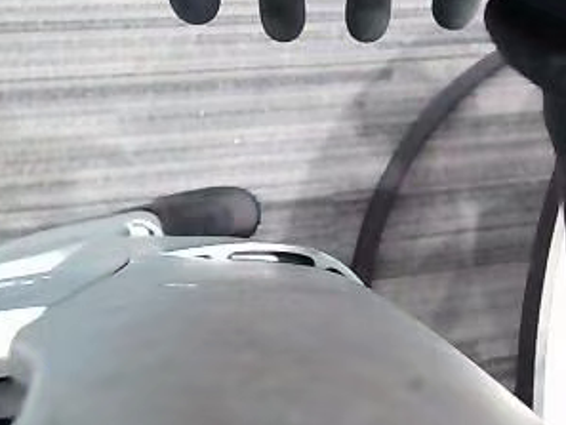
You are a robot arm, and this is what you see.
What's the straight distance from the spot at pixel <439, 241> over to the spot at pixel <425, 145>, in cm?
~10.1 cm

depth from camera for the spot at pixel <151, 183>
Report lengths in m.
Looks like 0.572 m.

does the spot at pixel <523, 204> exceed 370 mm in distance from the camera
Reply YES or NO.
YES

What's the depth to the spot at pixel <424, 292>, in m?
I'd say 0.582 m.

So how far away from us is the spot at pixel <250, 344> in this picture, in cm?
Looks like 11.0 cm.

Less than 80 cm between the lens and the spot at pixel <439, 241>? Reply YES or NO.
YES

